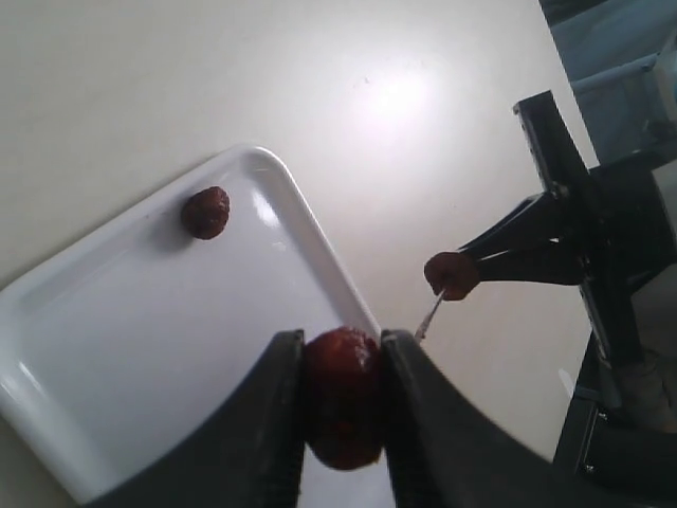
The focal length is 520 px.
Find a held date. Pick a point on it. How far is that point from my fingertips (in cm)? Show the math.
Where the fingertips would meet: at (344, 369), depth: about 12.0 cm
Held date: at (341, 402), depth: about 10.6 cm
Ahead = object depth - fingertip depth = 10.6 - 12.0 = -1.4 cm
Right of the fingertips: about -0.1 cm
Down from the fingertips: about 0.3 cm
Straight-line distance = sqrt(ahead^2 + right^2 + down^2) = sqrt((-1.4)^2 + (-0.1)^2 + 0.3^2) = 1.4 cm
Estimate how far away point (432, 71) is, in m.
0.508
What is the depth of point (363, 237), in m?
0.388
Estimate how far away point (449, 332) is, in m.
0.446
